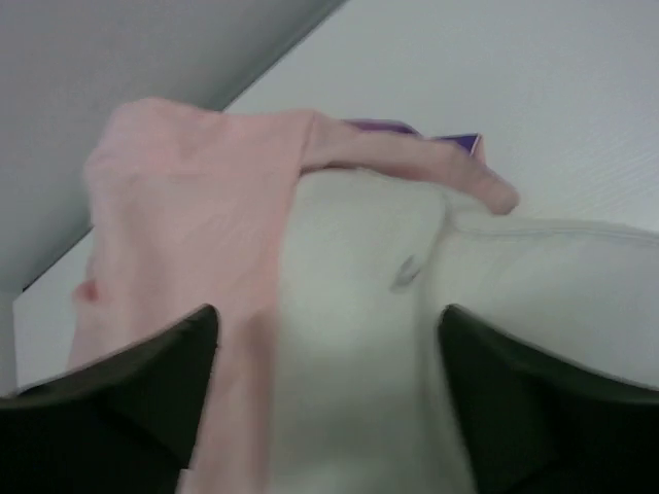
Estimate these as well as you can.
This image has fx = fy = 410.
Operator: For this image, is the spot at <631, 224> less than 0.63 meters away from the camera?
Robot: yes
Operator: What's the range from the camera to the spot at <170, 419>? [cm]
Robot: Its depth is about 10.2 centimeters.
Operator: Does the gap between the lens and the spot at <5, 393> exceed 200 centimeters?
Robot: no
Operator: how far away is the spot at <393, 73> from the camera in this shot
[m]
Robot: About 0.385 meters.
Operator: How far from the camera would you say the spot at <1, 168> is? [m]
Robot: Roughly 0.540 meters from the viewpoint.
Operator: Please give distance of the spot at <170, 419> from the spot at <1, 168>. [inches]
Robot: Close to 24.3 inches.
